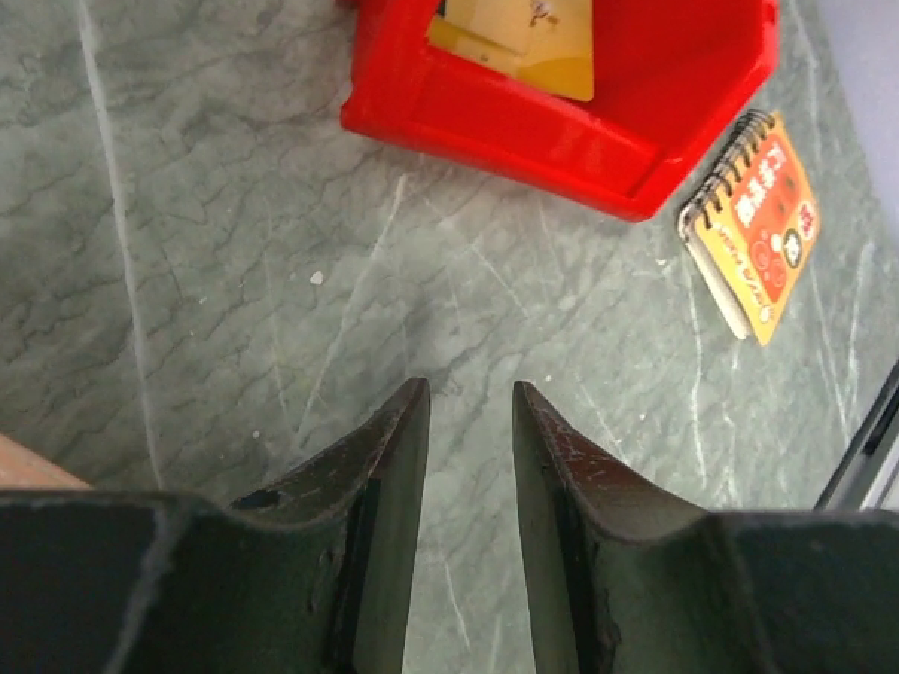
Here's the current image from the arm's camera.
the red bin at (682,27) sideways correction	70 millimeters right
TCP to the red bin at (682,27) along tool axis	128 millimeters
